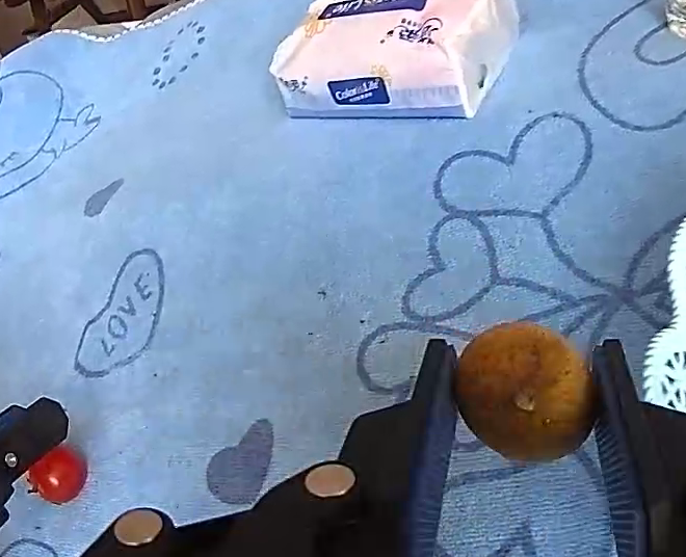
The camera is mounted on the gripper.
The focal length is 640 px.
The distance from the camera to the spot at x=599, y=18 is 332 mm.
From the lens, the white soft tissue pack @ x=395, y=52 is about 310 mm away.
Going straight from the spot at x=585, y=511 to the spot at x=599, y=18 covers 286 mm.
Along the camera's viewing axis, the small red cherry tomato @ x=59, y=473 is 262 mm out.
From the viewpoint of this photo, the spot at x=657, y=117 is 261 mm away.
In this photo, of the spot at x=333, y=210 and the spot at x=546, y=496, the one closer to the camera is the spot at x=546, y=496.
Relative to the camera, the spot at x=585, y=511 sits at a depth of 176 mm.
